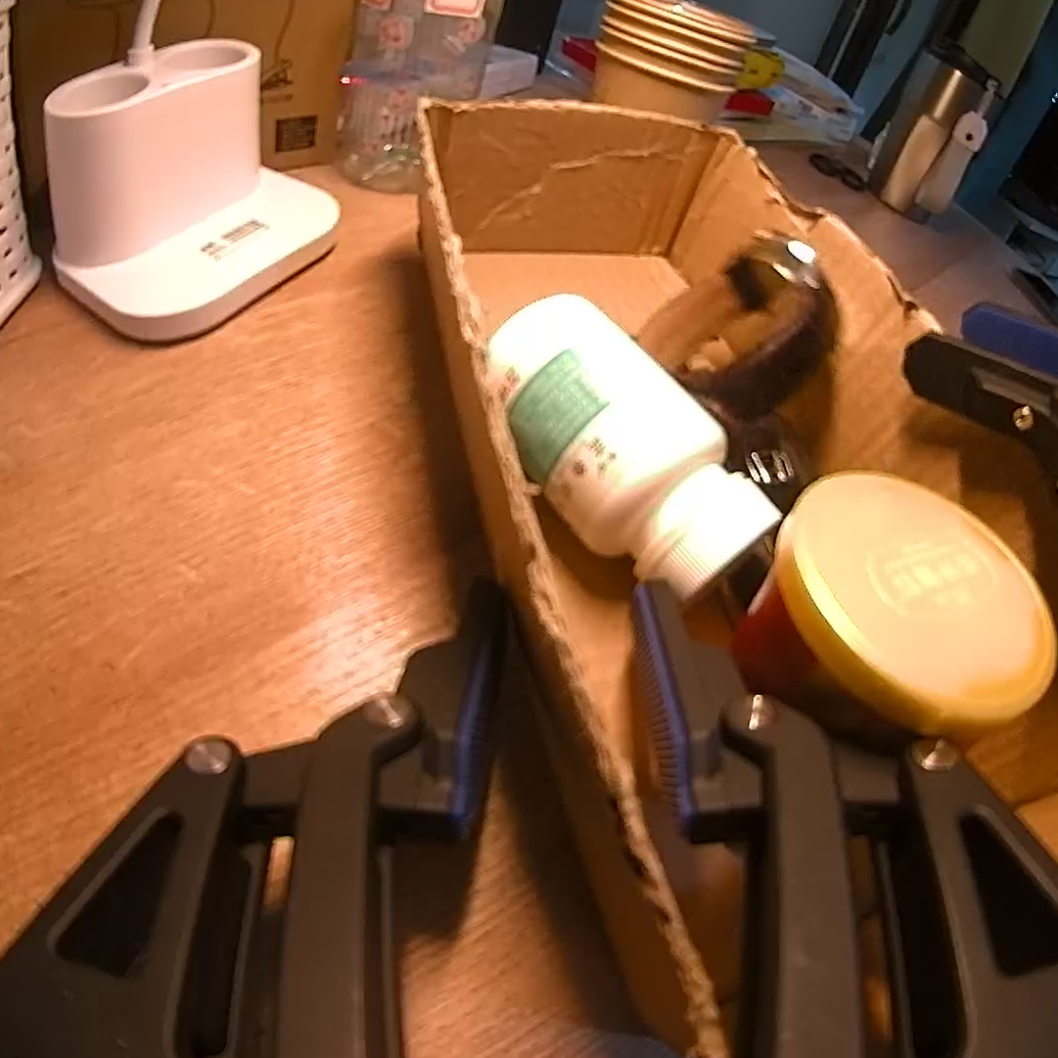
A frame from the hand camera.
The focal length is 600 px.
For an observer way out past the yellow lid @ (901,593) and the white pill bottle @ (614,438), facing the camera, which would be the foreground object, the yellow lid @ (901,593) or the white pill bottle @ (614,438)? the white pill bottle
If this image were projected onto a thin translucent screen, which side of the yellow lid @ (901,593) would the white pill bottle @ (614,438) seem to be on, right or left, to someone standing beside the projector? left
